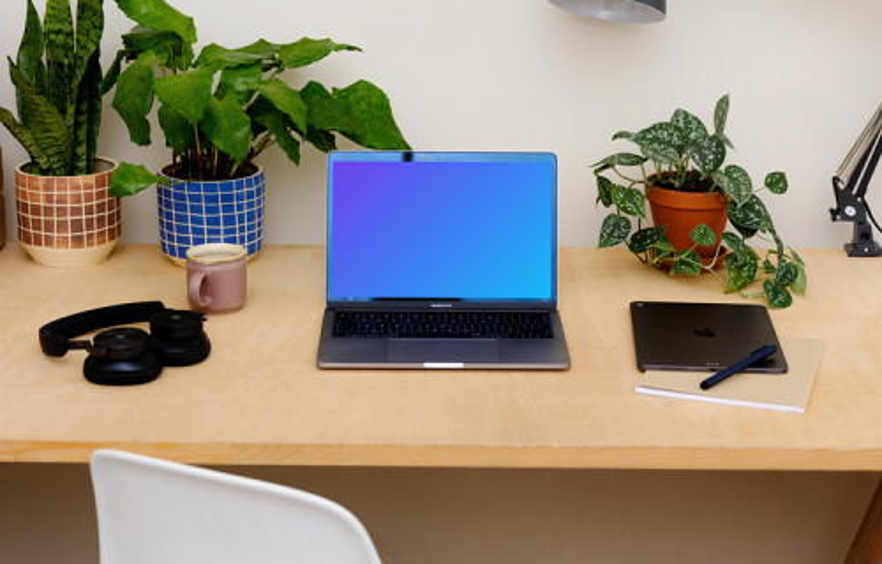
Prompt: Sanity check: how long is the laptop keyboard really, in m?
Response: Around 0.28 meters

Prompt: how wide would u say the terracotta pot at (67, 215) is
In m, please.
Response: Around 0.14 meters

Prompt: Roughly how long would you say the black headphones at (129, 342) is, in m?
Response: Around 0.20 meters

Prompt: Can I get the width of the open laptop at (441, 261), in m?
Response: Around 0.30 meters

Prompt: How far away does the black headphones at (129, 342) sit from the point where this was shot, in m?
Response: Around 1.90 meters

